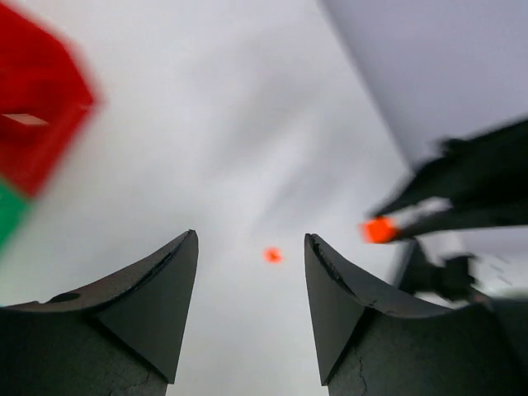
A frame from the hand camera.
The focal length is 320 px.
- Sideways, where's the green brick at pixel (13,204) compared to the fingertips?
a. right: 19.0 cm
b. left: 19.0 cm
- b
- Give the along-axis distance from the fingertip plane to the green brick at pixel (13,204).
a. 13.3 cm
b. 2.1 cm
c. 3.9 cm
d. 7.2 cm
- d
